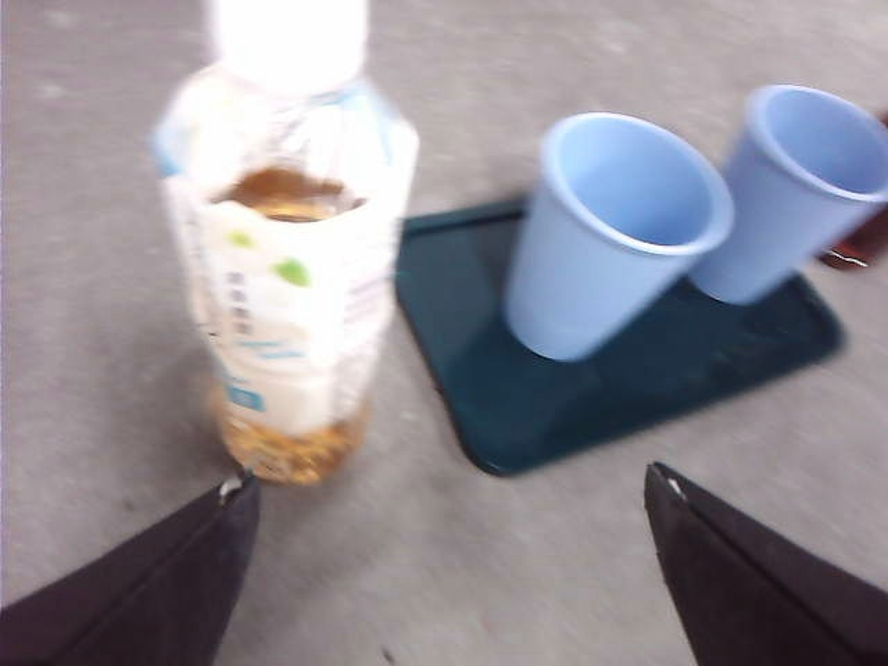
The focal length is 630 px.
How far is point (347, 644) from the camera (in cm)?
25.5
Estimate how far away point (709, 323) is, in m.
0.39
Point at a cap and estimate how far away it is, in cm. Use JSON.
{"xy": [292, 47], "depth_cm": 12.8}
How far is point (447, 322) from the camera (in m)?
0.34
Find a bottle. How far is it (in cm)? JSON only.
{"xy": [285, 156], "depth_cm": 14.5}
